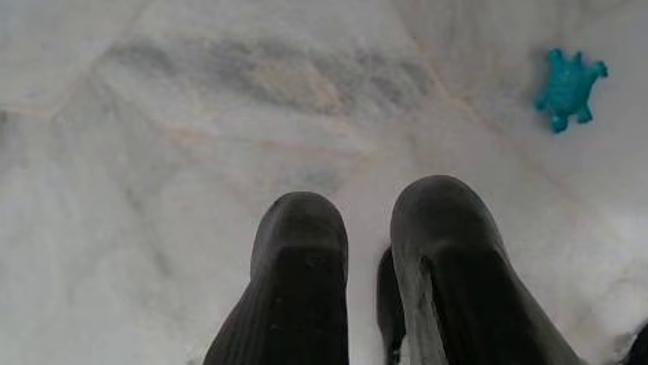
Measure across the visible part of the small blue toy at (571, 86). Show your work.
Physical span ~ 9.2 cm
Edge pixels: (559, 132), (581, 52)
Apparent span = sqrt((581 - 559)**2 + (132 - 52)**2) = 83 px
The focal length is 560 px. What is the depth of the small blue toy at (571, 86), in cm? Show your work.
Distance = focal length * physical span / apparent span = 560 * 9.2 / 83 = 62.1 cm
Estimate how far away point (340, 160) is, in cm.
64.7
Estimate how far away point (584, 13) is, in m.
0.635
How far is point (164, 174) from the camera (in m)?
0.656
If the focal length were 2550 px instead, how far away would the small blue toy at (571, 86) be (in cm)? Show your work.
Distance = focal length * physical span / apparent span = 2550 * 9.2 / 83 = 282.7 cm
